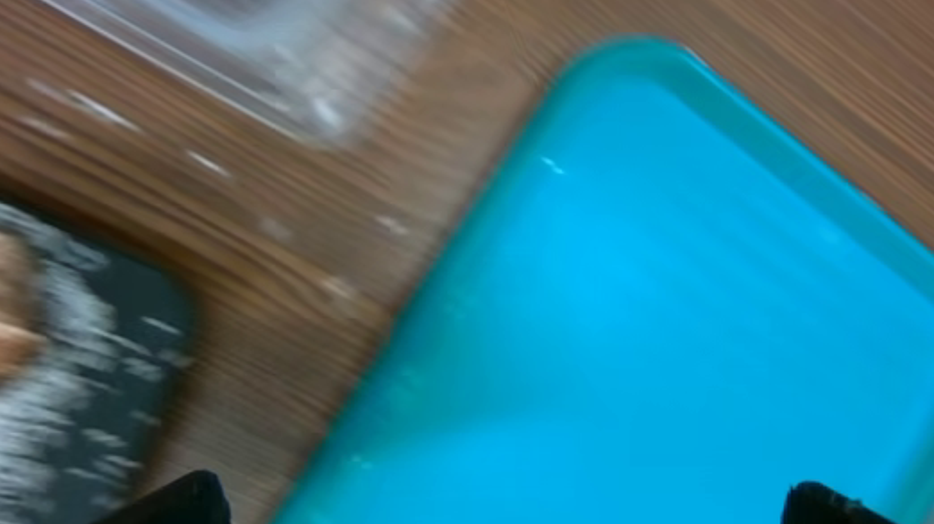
Which sideways direction is away from the rice-strewn black tray @ (25,494) for the gripper, left or right? Return JSON. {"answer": "right"}
Which way along the image's horizontal axis does the teal serving tray @ (686,340) need to go to meet the rice-strewn black tray @ (25,494)? Reply with left or right. Return JSON. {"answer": "left"}
Assuming the teal serving tray @ (686,340) stays put, should the rice-strewn black tray @ (25,494) be carried down or up in the picture to reach it? Return JSON. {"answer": "up"}
